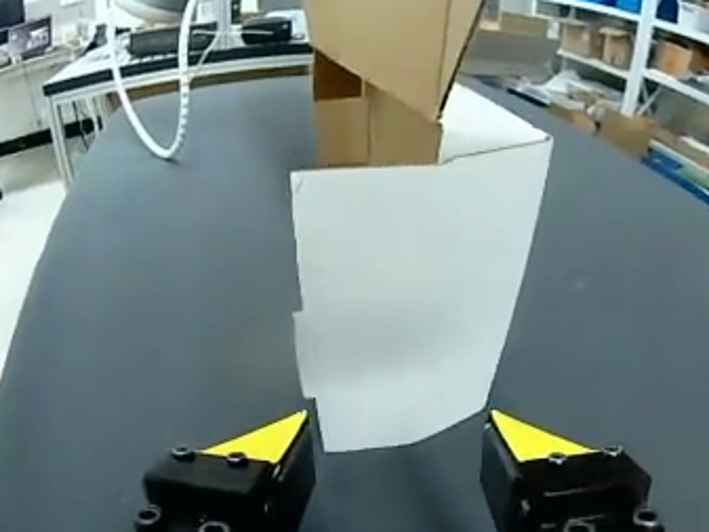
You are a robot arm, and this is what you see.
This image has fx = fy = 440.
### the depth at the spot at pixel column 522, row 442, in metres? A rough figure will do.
0.09 m

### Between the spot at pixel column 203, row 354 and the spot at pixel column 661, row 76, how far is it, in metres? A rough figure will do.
2.94 m

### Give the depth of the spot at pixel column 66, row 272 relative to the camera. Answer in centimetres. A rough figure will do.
28 cm

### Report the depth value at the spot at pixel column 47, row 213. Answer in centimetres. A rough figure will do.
187 cm

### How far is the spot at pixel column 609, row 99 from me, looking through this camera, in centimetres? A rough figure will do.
255 cm

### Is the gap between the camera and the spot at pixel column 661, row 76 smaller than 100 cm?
No

